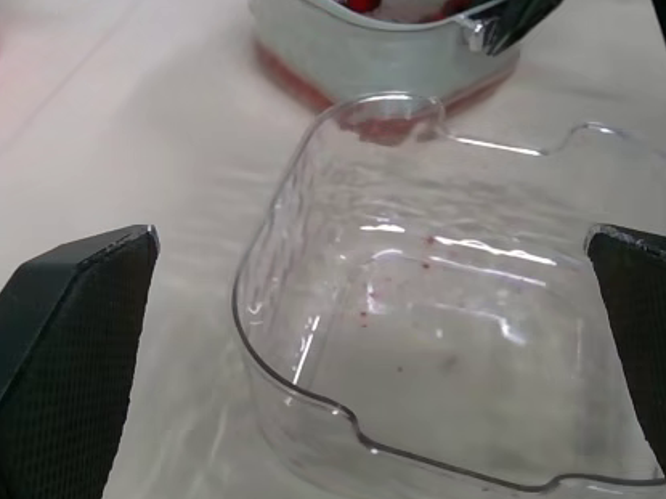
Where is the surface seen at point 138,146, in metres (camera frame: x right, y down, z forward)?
(-0.111, -0.059, 0.353)

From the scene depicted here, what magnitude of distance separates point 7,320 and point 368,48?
0.263 meters

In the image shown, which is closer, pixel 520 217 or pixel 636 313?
pixel 636 313

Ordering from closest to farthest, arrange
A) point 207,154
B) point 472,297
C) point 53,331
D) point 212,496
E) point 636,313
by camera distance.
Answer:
1. point 53,331
2. point 636,313
3. point 212,496
4. point 472,297
5. point 207,154

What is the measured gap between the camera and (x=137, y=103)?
0.382 meters

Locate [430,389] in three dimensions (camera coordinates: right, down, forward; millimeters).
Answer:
(38, 55, 254)

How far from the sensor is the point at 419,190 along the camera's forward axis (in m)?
0.313

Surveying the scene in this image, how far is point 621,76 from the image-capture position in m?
0.408

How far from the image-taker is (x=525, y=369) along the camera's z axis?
26.1 cm

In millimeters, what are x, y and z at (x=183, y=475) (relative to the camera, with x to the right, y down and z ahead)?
(-53, 80, 229)

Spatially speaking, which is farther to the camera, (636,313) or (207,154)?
(207,154)

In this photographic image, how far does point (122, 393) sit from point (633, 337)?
7.1cm

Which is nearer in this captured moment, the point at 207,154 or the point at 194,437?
the point at 194,437

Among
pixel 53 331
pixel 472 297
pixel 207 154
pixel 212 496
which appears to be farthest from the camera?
pixel 207 154

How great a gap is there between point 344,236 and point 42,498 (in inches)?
9.56

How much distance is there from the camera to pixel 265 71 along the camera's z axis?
0.401 meters

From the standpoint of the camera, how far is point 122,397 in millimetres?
83

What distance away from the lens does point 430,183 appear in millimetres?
309

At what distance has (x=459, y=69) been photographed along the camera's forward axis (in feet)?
1.053

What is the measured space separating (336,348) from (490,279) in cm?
8.0

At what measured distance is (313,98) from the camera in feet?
1.238

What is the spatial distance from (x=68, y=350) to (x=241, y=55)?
0.375 meters

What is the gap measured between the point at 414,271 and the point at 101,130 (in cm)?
20.4
